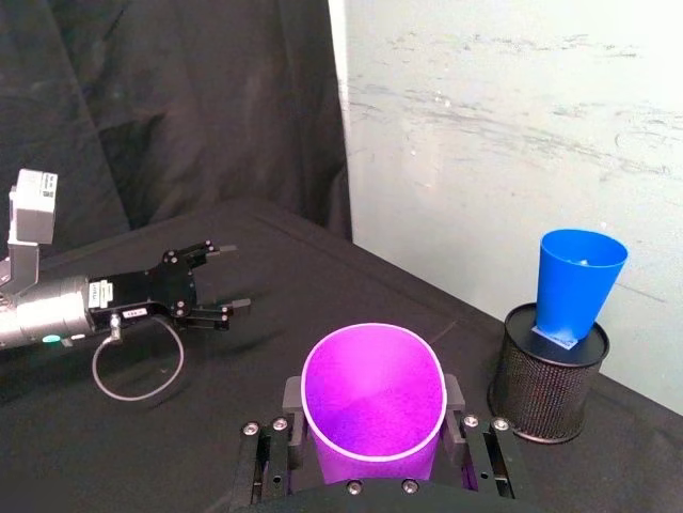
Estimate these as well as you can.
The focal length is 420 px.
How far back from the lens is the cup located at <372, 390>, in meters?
0.171m
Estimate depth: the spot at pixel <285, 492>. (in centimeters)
11.7cm
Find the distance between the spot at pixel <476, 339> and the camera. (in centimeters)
50.0cm
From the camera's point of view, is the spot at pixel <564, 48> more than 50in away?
nope
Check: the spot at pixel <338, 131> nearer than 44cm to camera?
nope
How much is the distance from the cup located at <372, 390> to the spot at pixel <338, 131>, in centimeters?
93.9cm
